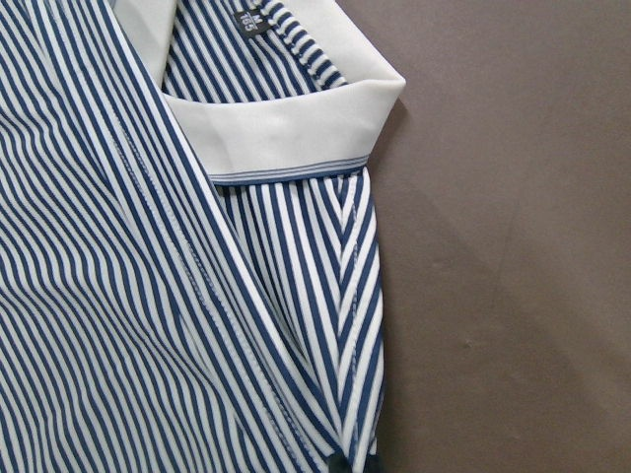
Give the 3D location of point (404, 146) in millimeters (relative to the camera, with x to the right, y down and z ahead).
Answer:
(40, -41, 210)

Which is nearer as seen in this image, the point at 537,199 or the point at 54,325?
the point at 537,199

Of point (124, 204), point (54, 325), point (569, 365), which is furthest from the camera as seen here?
point (54, 325)

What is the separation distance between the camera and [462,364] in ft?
0.643

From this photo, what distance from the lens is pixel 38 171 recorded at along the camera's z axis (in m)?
0.237

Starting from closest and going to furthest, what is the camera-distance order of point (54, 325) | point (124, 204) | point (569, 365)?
1. point (569, 365)
2. point (124, 204)
3. point (54, 325)

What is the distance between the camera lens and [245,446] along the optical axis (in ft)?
0.669

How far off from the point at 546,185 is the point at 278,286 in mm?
124

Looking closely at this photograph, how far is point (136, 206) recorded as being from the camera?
21.7cm

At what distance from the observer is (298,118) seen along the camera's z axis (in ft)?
0.689

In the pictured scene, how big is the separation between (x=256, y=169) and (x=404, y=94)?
0.254 ft

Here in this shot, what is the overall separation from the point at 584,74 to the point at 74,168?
0.243m

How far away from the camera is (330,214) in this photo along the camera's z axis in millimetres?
203

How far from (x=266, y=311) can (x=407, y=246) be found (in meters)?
0.069

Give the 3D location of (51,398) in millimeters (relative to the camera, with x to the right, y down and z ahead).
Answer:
(-141, 87, 241)

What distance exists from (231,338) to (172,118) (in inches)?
4.19

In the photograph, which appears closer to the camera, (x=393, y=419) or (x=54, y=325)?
(x=393, y=419)

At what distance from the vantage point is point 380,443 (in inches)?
7.89

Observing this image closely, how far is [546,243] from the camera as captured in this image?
0.193m

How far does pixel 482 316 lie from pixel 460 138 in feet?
0.260

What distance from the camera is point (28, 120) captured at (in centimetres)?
24.3

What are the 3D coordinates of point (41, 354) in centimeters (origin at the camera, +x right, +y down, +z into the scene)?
(-14.7, 6.4, 24.4)
